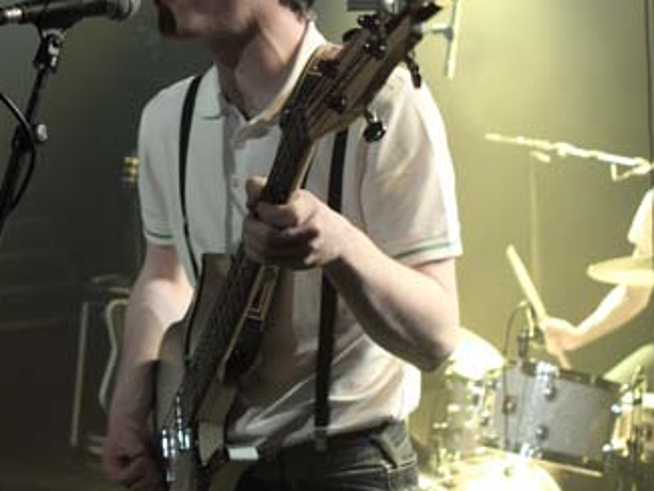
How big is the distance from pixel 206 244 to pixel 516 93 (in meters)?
3.97

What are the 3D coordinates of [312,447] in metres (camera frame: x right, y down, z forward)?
(-0.02, 0.32, 1.95)

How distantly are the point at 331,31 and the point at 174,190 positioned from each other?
4404 millimetres

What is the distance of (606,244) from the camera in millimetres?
5771

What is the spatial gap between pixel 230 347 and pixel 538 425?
2.67 metres

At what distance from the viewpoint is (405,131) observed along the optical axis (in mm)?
1922

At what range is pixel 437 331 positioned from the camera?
72.9 inches

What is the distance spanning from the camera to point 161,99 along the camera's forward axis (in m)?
2.26

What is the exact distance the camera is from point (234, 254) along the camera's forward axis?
197 cm

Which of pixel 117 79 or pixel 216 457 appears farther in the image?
pixel 117 79

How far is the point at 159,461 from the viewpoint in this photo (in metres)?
2.11

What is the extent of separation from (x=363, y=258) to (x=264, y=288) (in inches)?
10.0

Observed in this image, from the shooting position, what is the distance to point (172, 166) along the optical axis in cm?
220

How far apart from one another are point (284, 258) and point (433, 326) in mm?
337

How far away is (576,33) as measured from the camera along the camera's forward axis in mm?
5749

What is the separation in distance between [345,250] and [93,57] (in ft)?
20.3

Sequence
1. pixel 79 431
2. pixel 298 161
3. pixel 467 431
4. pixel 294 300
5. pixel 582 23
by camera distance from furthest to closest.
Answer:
pixel 79 431
pixel 582 23
pixel 467 431
pixel 294 300
pixel 298 161

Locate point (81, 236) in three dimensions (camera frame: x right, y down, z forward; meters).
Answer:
(-1.57, -0.06, 7.67)

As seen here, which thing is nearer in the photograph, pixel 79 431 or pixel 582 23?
pixel 582 23

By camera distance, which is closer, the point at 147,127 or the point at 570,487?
the point at 147,127

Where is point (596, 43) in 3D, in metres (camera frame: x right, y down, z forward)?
(1.25, -0.94, 5.71)

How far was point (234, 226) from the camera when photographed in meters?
2.09

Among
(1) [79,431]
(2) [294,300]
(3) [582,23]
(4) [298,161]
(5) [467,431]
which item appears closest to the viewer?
(4) [298,161]
